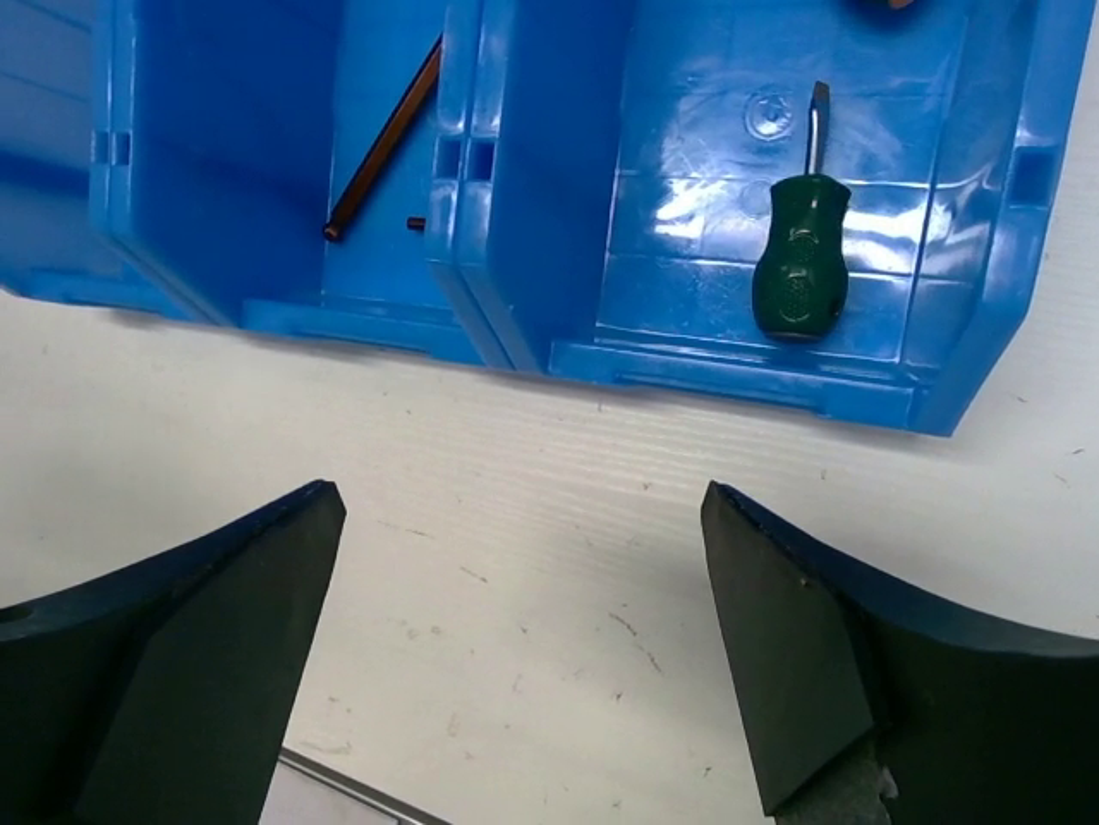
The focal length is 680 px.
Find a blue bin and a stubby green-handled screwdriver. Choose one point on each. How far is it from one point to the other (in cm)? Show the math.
Blue bin: at (624, 141), depth ≈ 29.0 cm
Stubby green-handled screwdriver: at (799, 284), depth ≈ 24.7 cm
Gap across the image ≈ 9.2 cm
Depth gap = 29.0 − 24.7 = 4.3 cm
Distance = √(gap across the image² + depth gap²) = √(9.2² + 4.3²) = 10.2 cm
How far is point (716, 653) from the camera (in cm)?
30.2
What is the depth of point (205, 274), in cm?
28.6
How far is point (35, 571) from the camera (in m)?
0.469
